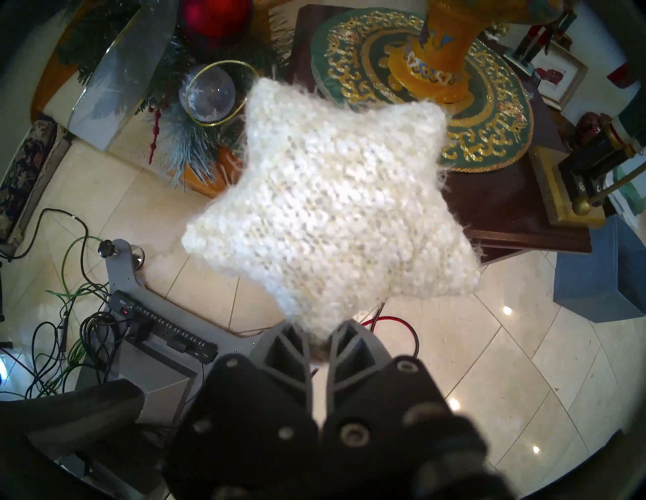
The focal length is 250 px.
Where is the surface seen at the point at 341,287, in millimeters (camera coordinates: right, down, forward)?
(8, 14, 83)

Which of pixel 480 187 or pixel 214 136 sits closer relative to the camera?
pixel 480 187

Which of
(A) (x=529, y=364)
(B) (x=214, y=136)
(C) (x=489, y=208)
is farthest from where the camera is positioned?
(A) (x=529, y=364)

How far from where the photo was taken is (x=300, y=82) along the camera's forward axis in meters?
0.222

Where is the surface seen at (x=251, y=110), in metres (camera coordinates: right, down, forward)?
(-0.025, -0.052, 0.088)

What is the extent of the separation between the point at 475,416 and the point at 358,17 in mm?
1142

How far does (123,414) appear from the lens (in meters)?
0.468

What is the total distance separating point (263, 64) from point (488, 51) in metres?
0.294

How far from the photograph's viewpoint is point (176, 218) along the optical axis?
0.902 m

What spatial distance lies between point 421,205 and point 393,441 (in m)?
0.068

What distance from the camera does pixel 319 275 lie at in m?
0.081

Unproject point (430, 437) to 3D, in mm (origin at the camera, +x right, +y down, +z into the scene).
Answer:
(25, 42, 47)

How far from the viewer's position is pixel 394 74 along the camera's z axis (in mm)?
226

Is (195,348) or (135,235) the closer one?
(195,348)

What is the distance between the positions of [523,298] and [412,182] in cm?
115.5

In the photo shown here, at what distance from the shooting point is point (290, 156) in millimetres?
76

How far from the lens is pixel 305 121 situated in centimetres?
7.8

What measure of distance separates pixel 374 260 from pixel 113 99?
30.2 cm

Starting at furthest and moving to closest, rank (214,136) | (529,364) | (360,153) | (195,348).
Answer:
1. (529,364)
2. (195,348)
3. (214,136)
4. (360,153)

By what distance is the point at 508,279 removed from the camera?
2.953 ft

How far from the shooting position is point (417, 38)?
203 mm

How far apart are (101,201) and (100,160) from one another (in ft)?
0.763
